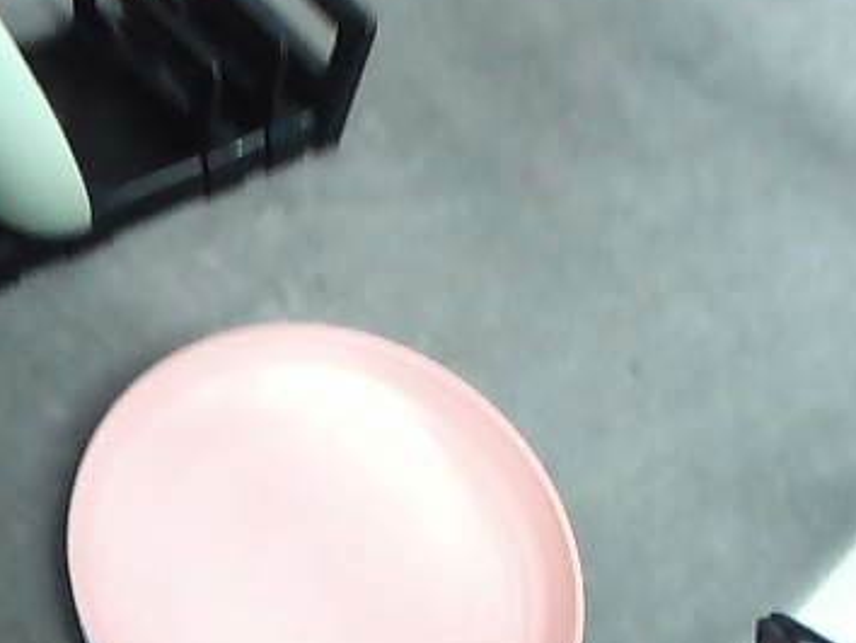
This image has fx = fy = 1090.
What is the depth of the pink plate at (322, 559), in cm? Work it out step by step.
Actual size ≈ 20.0 cm
Edge pixels: (71, 577), (581, 577)
Apparent size = 581 − 71 = 510 px
Distance from the camera = focal length × actual size / apparent size = 1090 × 20.0 / 510 = 42.7 cm
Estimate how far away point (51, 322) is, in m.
0.482
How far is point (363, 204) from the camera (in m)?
0.575
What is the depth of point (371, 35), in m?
0.550
